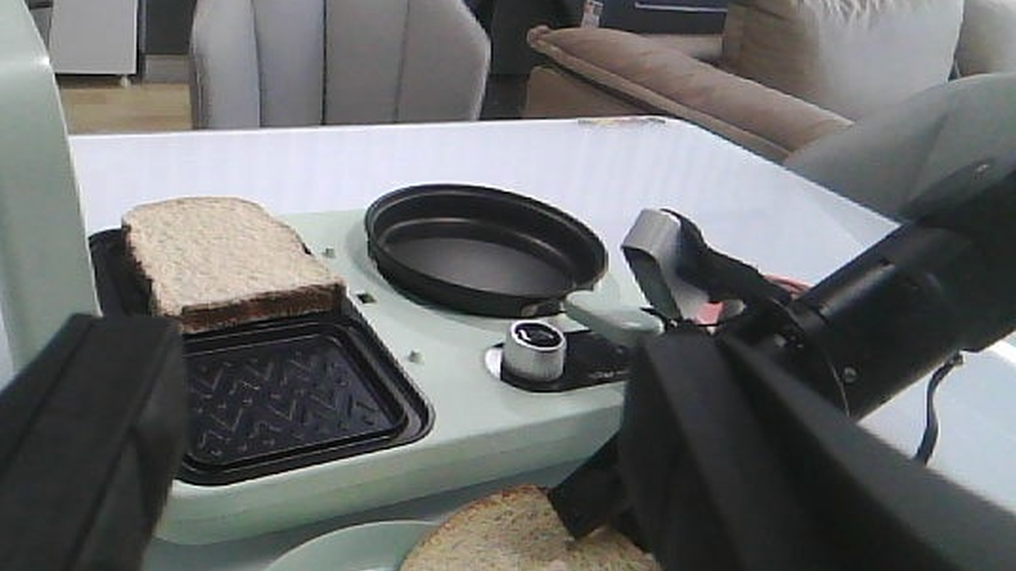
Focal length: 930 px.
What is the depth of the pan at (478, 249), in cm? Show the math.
True size ≈ 15.8 cm
Edge pixels: (364, 227), (602, 275)
Size in pixels = sqrt((602 - 364)^2 + (275 - 227)^2) = 243 px
Depth = focal length * true size / size in pixels = 930 * 15.8 / 243 = 60.5 cm
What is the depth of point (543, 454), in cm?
48.6
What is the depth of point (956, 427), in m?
0.631
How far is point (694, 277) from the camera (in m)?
0.441
